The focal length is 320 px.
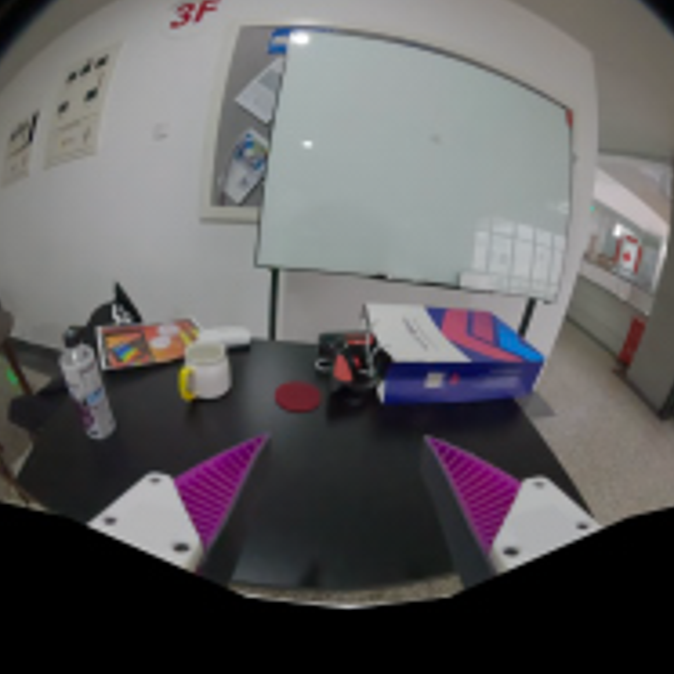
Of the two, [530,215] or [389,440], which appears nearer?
[389,440]

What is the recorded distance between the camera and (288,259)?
3.253 ft

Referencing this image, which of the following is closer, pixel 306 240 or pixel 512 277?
pixel 306 240

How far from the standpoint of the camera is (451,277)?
104.2cm

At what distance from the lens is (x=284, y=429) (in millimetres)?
527

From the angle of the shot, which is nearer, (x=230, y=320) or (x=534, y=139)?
(x=534, y=139)

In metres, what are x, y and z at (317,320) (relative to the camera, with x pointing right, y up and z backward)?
(-0.099, 0.080, -1.567)

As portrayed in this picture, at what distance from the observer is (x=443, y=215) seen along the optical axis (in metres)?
0.965

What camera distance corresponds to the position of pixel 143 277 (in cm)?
141.4

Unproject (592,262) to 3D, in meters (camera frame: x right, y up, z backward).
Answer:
(3.742, 1.041, -3.406)

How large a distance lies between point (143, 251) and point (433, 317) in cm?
140.8

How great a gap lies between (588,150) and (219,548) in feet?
7.383

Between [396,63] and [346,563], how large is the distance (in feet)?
4.285

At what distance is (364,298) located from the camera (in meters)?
1.527

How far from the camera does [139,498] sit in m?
0.080

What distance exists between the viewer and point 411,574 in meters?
0.303

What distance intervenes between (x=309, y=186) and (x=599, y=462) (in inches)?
91.32

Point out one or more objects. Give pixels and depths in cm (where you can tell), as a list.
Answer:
- water bottle (88,389)
- blue box (458,360): 60.0 cm
- whiteboard (414,164): 90.2 cm
